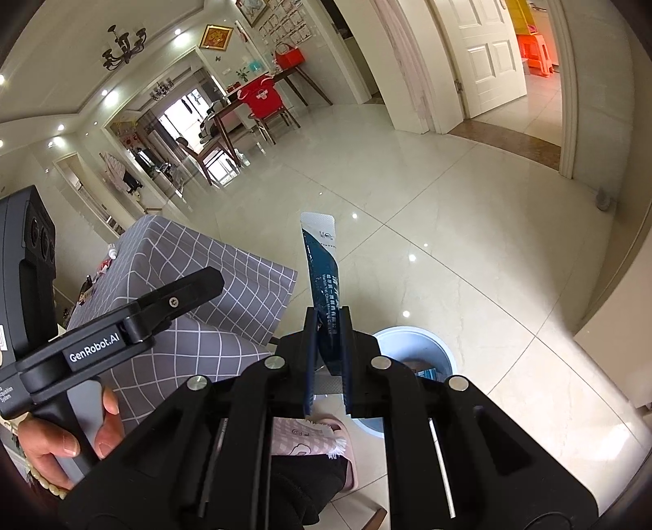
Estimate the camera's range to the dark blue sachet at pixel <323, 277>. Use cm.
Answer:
~13.4 cm
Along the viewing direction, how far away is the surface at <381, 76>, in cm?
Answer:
~131.1 cm
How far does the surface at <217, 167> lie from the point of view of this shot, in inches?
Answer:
~128.3 in
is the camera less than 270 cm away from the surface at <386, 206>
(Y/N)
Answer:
Y
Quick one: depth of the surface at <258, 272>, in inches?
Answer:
~22.7 in
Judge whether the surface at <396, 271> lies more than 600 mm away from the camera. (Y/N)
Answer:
Y
